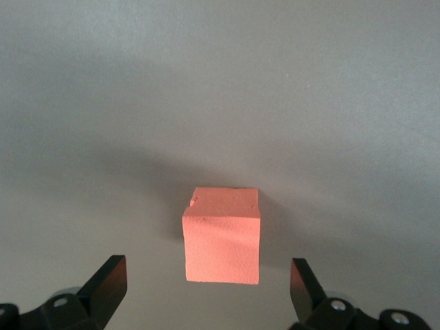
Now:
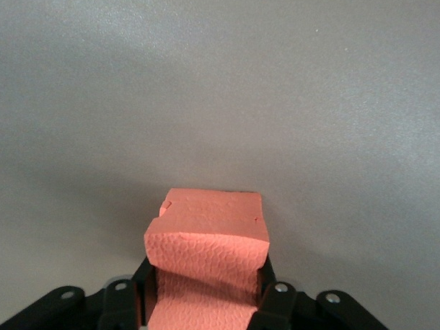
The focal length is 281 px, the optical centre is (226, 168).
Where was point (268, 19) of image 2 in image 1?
[253, 71]
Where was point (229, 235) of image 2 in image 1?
[234, 215]
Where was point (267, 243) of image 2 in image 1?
[259, 220]
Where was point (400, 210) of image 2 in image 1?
[357, 193]
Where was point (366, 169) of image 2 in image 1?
[330, 166]
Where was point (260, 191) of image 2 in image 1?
[257, 186]
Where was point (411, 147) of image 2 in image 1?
[360, 149]
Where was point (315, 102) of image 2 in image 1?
[290, 123]
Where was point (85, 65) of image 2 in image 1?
[133, 109]
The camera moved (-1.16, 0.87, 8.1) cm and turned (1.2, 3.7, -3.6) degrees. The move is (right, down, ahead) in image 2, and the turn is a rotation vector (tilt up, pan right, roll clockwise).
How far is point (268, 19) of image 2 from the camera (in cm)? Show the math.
Match in image 1: (253, 71)
Lens distortion: small
Without the rotation = (253, 71) rotated by (-1.2, -3.7, 3.6) degrees = (240, 79)
Parallax in y = 79 - 19 = 60 px
Pixels from centre = 79 - 168 = -89 px
Depth = (focal length * move down - pixels from centre * move ahead) / parallax = (281 * 0.87 - (-89) * 8.1) / 60 = (244.47 - (-720.9)) / 60 = 965.37 / 60 = 16.1 cm
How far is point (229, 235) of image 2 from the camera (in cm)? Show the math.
Match in image 1: (234, 215)
Lens distortion: small
Without the rotation = (234, 215) rotated by (-1.2, -3.7, 3.6) degrees = (213, 221)
Parallax in x = 213 - 229 = -16 px
Pixels from centre = 213 - 226 = -13 px
Depth = (focal length * move right - pixels from centre * move ahead) / parallax = (281 * (-1.16) - (-13) * 8.1) / (-16) = (-325.96 - (-105.3)) / (-16) = -220.66 / (-16) = 13.8 cm
